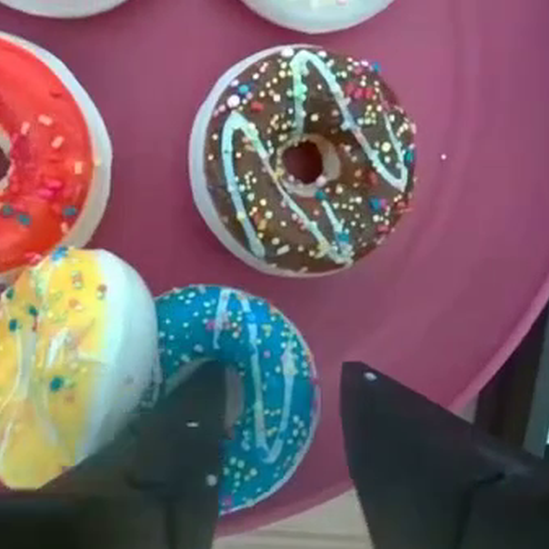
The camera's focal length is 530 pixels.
Given the chocolate donut at column 303, row 95 and the yellow donut at column 69, row 349, return the one closer to the camera. Tell me briefly. I'd say the yellow donut.
Give an estimate of the distance between the chocolate donut at column 303, row 95 and the yellow donut at column 69, row 349. Tell me briefly. Just about 6.8 cm.
how wide would u say the chocolate donut at column 303, row 95 is
Tell me briefly. It measures about 4.7 cm.
